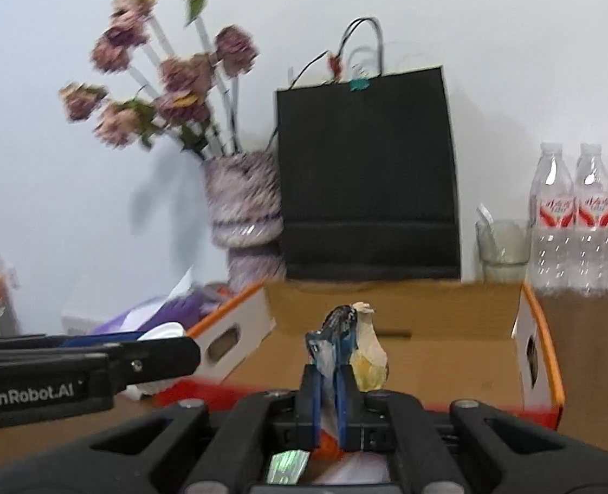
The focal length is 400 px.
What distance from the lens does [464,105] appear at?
21.50 inches

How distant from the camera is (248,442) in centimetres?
7.0

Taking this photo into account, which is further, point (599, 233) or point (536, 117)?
point (536, 117)

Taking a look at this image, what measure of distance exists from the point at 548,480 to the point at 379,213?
496mm

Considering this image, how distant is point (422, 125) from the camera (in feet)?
1.568

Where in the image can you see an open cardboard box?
(539,360)

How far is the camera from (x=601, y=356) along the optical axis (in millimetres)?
341

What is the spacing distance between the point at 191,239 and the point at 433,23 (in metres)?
0.632

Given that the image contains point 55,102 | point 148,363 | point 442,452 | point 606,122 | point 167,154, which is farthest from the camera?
point 55,102

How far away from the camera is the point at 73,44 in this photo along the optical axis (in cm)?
86.7

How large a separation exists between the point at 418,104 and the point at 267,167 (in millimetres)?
255

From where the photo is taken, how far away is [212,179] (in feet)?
2.045

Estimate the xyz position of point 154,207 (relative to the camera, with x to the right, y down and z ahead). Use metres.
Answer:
(-0.340, -0.093, 0.873)

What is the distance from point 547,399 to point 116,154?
0.967 meters

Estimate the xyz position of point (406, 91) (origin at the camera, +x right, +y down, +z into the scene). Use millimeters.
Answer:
(128, -202, 479)

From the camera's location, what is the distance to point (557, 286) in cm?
51.4

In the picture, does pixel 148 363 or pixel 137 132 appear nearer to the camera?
pixel 148 363

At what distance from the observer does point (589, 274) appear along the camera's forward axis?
486mm
